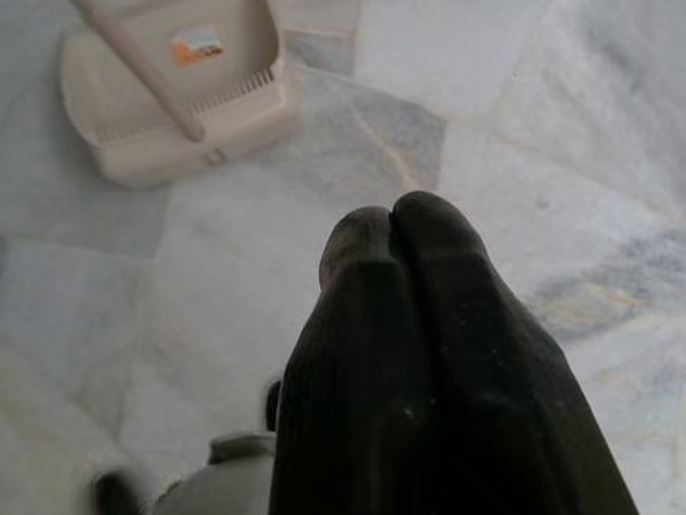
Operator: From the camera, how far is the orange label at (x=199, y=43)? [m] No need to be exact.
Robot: about 0.69 m
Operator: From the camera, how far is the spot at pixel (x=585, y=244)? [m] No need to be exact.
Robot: about 0.66 m
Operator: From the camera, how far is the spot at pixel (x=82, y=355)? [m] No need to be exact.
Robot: about 0.66 m
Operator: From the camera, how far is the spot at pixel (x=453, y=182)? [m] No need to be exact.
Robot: about 0.67 m
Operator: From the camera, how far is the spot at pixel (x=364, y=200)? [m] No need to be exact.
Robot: about 0.67 m
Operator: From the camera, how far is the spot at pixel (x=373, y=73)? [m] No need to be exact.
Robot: about 0.69 m
